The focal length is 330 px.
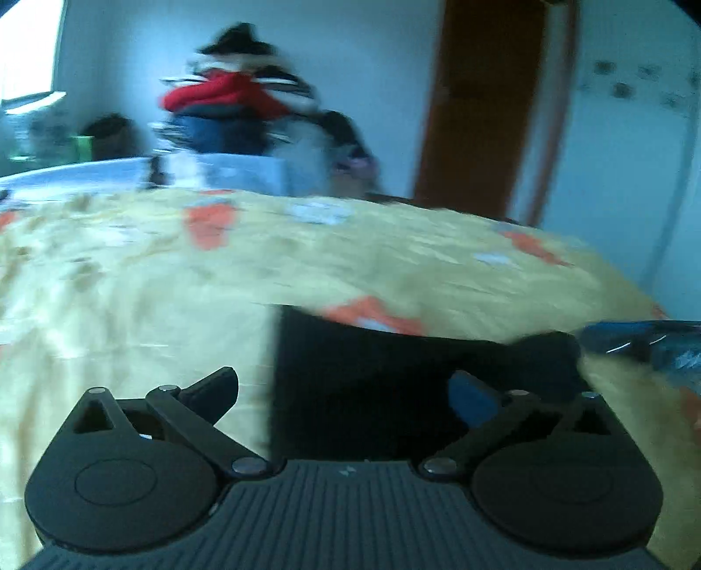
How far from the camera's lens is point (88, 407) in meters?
0.071

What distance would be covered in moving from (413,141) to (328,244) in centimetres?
213.6

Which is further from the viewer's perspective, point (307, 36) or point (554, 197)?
point (307, 36)

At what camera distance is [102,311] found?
0.262m

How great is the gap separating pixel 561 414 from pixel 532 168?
2.764m

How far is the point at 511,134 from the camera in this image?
2.103 meters

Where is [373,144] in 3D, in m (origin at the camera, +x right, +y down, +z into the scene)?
(0.201, -1.091, 2.222)

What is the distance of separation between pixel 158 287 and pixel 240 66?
5.827ft

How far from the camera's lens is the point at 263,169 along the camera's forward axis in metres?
0.856

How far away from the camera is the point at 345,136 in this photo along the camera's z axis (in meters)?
2.022

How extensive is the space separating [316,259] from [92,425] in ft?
1.156

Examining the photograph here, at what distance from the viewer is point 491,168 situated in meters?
2.270

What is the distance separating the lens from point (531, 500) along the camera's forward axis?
1.75 inches

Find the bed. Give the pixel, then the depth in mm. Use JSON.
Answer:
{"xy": [132, 285], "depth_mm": 300}

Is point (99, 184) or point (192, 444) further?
point (99, 184)

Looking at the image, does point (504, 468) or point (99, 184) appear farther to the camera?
point (99, 184)

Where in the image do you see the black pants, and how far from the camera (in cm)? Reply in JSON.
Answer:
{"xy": [372, 377], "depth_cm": 22.7}

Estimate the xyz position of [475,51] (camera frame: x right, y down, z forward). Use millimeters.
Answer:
(933, -1753, 1749)

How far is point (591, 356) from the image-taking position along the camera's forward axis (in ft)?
0.990
